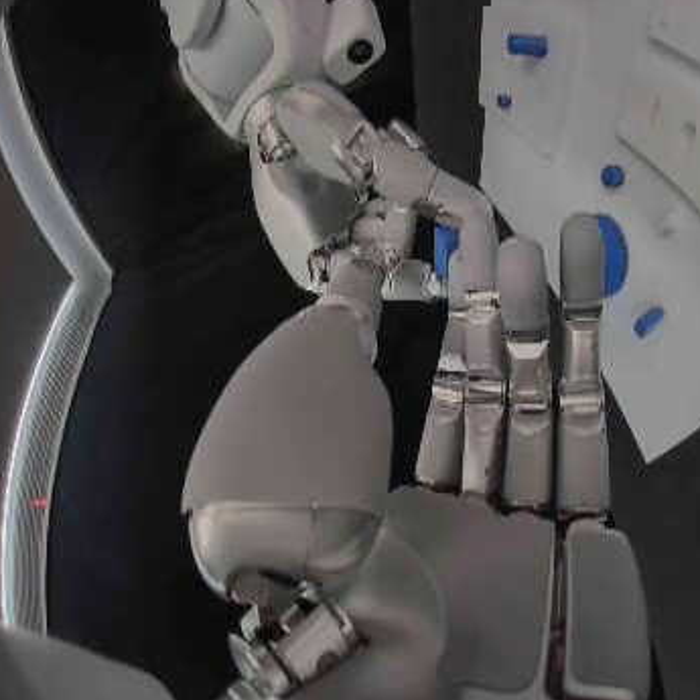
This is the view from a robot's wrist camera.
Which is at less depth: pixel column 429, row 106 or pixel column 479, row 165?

That's pixel column 479, row 165.

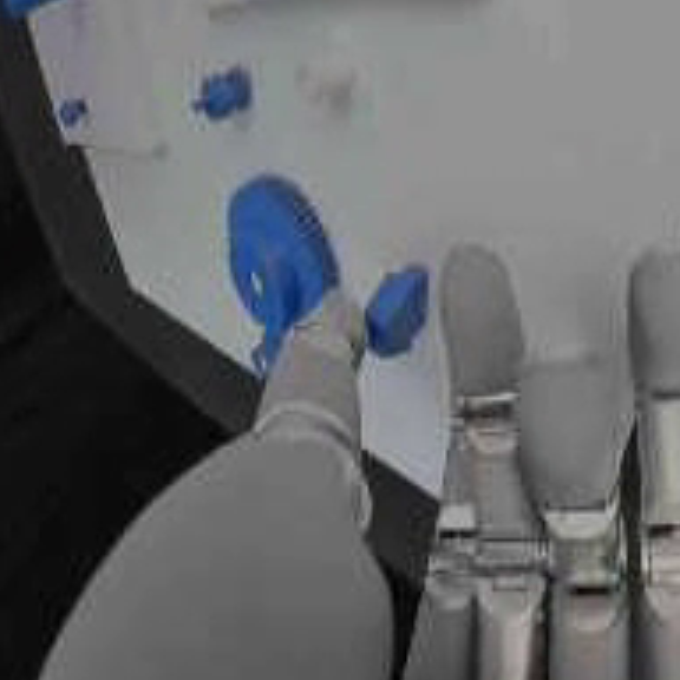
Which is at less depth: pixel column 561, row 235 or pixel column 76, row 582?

That's pixel column 561, row 235.

